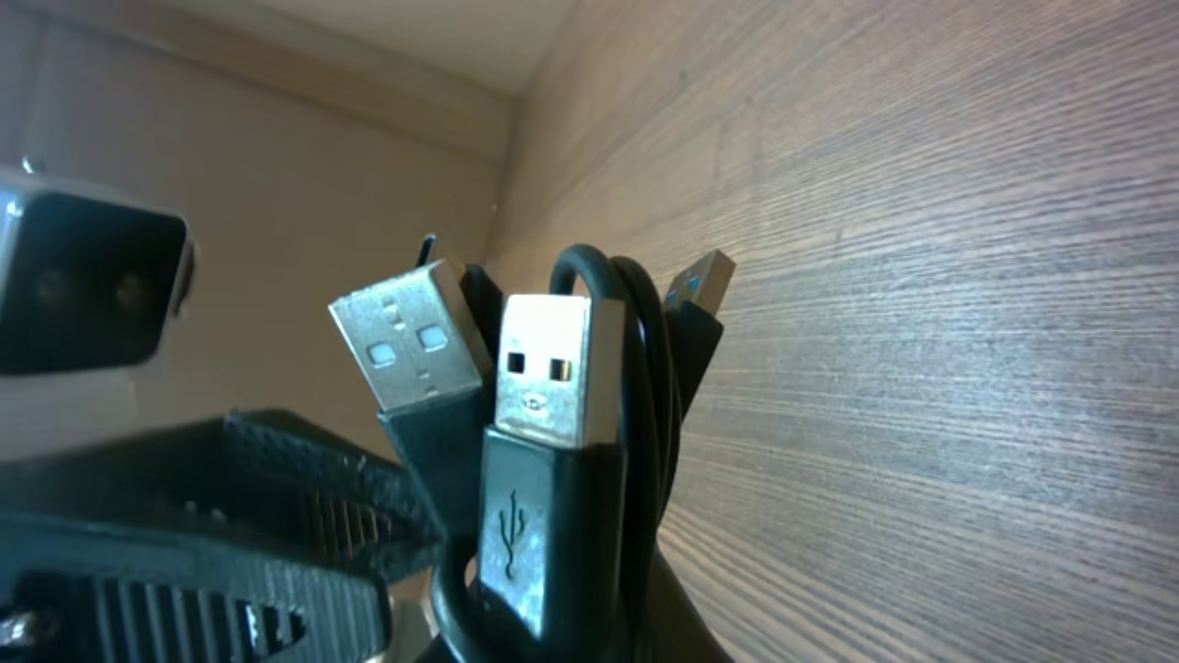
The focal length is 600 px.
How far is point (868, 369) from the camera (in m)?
0.222
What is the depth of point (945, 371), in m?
0.193
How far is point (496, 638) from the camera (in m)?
0.061
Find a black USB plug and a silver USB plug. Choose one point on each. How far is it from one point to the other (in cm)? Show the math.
Black USB plug: pixel (555, 459), depth ≈ 7.0 cm
Silver USB plug: pixel (559, 371), depth ≈ 7.6 cm
Gap across the image ≈ 1.0 cm
Depth gap = 7.6 - 7.0 = 0.6 cm
Total distance = √(gap across the image² + depth gap²) = √(1.0² + 0.6²) = 1.2 cm
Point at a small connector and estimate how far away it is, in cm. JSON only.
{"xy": [702, 282], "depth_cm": 12.2}
